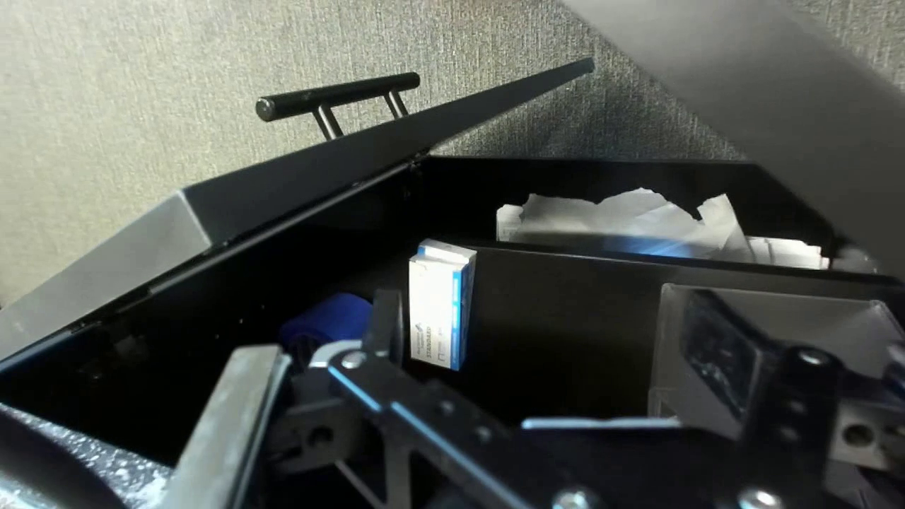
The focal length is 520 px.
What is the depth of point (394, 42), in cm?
99.7
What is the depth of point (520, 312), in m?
0.511
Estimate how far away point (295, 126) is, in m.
1.164
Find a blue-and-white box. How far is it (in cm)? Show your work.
Location: (433, 312)
Endpoints: (431, 364), (444, 242)
Apparent size = √((444 − 431)² + (364 − 242)²) = 123 px
Actual size ≈ 13.1 cm
Distance from the camera = focal length × actual size ÷ apparent size = 520 × 13.1 ÷ 123 = 55.4 cm
